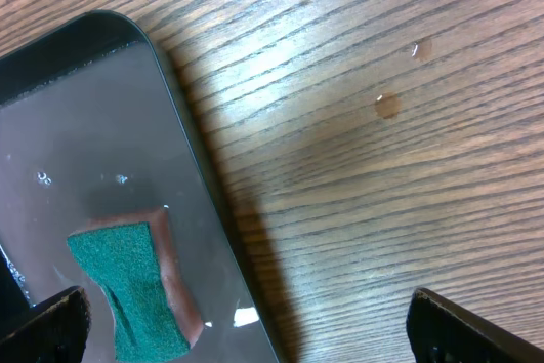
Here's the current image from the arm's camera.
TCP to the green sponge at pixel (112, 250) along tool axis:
8.6cm
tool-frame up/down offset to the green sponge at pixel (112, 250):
down 4.4cm
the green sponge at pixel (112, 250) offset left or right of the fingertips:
left 7.9cm
